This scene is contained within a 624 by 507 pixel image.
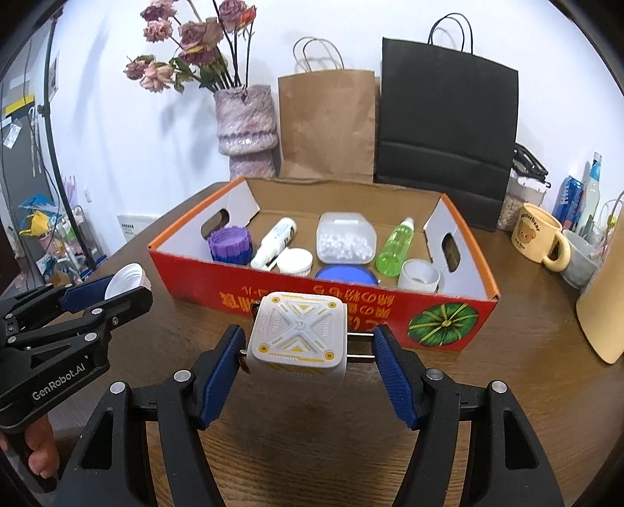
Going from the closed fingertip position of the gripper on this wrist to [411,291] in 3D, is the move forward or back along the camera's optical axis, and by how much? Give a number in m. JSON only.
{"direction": "forward", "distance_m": 0.024}

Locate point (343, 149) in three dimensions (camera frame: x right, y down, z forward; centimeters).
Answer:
(6.6, -21.9, 41.8)

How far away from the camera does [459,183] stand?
0.344m

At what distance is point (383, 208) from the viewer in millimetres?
348

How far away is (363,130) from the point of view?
39.0 cm

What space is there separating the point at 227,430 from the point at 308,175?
459 millimetres

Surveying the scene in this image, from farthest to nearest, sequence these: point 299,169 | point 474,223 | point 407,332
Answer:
point 299,169
point 474,223
point 407,332

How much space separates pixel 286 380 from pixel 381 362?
4.3 cm

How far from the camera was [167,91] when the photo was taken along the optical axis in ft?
1.595

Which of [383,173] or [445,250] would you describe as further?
[383,173]

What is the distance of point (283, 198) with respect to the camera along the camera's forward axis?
38.5 centimetres

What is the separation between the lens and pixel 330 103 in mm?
380

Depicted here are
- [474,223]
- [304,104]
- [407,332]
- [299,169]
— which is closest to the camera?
[407,332]

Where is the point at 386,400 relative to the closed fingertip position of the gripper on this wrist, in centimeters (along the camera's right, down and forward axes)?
(5.9, 6.8, 2.6)

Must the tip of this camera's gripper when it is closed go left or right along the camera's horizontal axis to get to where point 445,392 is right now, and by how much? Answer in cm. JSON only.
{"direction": "right", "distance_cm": 4.4}

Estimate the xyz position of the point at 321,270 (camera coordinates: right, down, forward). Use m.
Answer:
(0.014, 0.007, 0.254)

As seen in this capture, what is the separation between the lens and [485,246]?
322mm

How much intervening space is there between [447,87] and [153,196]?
0.961 m

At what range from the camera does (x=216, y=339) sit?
20.6cm

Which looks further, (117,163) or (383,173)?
(117,163)

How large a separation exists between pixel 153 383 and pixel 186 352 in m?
0.046

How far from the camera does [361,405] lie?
0.155m

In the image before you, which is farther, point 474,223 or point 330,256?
point 474,223

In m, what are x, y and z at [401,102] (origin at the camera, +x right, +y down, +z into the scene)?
(0.151, -0.264, 0.305)

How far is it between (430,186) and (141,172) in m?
0.940

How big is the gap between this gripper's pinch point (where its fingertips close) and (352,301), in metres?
0.053

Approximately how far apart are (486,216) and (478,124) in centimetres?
17.0
